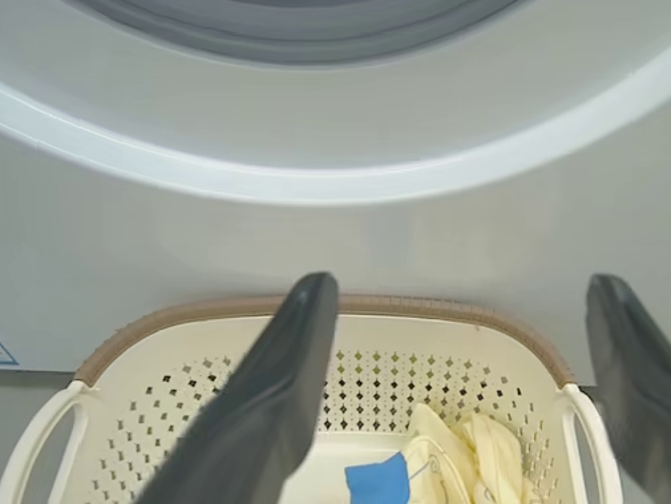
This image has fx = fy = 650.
Of the two, the spot at pixel 44,194 and the spot at pixel 502,93, the one nearest the camera is the spot at pixel 502,93.
The spot at pixel 447,220 sits 14.3 inches from the camera.
In camera coordinates, the spot at pixel 463,45 has a depth of 11.6 inches.
Comparing how far the spot at pixel 545,20 and the spot at pixel 524,335 are from the camera, the nearer is the spot at pixel 545,20.
In camera coordinates, the spot at pixel 331,81 has a depth of 12.5 inches.
